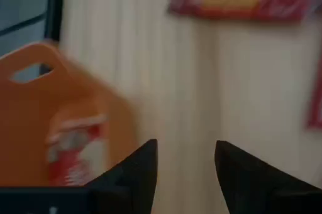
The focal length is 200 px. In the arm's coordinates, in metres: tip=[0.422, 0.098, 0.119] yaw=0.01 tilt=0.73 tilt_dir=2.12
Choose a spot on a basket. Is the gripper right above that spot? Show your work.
Basket: at (25, 119)
Where the gripper would land: (229, 159)
Gap right in the picture ≈ -0.261 m
Gap up in the picture ≈ 0.058 m
Picture right, in the arm's axes = (cos(yaw), sin(yaw)) = (cos(0.01), sin(0.01)) = (1.000, 0.010)
Picture up, in the arm's axes = (-sin(yaw), cos(yaw)) = (-0.010, 1.000)
Move = gap right × picture right + gap up × picture up = -0.261 × (1.000, 0.010) + 0.058 × (-0.010, 1.000) = (-0.262, 0.055) m
New position = tip + move = (0.422, 0.098) + (-0.262, 0.055) = (0.160, 0.153) m
Distance to move = √((-0.262)² + 0.055²) = 0.268 m
Lined up (within 0.02 m)? 0.268 ≥ 0.02, so no
